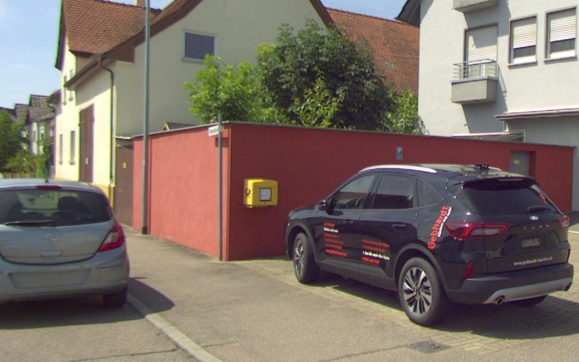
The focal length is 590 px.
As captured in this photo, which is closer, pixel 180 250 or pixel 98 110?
pixel 180 250

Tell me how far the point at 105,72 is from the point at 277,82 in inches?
350

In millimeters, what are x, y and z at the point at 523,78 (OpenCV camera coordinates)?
(6699, -2858, 16279)

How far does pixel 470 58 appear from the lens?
18042 mm

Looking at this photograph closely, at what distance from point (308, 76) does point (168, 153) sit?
3.63m

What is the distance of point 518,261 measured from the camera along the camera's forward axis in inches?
222

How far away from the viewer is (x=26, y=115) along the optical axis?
269 ft

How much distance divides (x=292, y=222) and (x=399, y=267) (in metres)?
2.54

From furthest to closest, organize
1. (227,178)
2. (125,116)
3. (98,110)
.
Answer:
1. (98,110)
2. (125,116)
3. (227,178)

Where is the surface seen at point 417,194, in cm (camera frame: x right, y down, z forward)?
(142, 14, 645)

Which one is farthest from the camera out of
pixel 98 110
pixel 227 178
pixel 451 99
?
pixel 98 110

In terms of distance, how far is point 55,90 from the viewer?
33.3 metres

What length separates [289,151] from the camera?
11.2 m

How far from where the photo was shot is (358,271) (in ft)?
23.7

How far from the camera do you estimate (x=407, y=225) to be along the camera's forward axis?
647cm

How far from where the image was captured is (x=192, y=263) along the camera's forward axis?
1051 cm

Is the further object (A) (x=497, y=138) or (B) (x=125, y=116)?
(B) (x=125, y=116)

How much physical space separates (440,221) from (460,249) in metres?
0.44

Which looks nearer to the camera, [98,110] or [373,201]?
[373,201]

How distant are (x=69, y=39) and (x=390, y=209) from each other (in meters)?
25.6

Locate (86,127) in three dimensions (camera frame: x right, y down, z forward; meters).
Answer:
(-7.87, -2.05, 25.34)

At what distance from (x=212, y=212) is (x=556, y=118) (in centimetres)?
973

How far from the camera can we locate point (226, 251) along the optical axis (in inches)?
428
